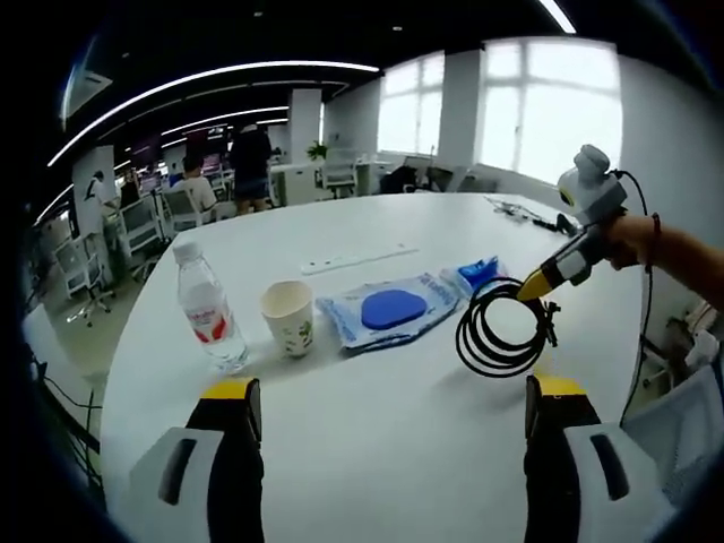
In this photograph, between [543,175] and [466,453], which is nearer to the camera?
[466,453]

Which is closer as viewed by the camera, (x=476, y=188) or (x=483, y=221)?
(x=483, y=221)

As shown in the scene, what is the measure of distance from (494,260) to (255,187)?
239.4 cm

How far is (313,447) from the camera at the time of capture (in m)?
0.188

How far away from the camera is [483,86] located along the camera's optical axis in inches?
80.44

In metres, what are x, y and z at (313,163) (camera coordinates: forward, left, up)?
(2.851, 0.961, 1.549)

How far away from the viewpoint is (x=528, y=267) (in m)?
0.546

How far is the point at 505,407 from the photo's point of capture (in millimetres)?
230

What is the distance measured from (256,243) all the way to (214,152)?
2.877m

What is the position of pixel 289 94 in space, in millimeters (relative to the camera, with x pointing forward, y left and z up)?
(4067, 2280, 4354)

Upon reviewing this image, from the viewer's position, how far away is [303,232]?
66.8 cm

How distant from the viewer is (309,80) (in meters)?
3.712

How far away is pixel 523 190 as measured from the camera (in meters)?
2.126

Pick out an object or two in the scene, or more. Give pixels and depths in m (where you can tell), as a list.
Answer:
- white table (385,453): 0.190 m
- white power strip (358,260): 0.527 m
- blue disc (390,309): 0.365 m
- blue packet (480,272): 0.448 m
- paper cup (287,320): 0.244 m
- water bottle (210,312)

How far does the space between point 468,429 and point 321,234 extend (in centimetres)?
59.5

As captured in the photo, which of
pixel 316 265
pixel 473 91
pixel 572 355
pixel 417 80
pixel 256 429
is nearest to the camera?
pixel 256 429

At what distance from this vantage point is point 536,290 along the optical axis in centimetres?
22.9

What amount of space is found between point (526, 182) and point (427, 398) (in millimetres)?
2582
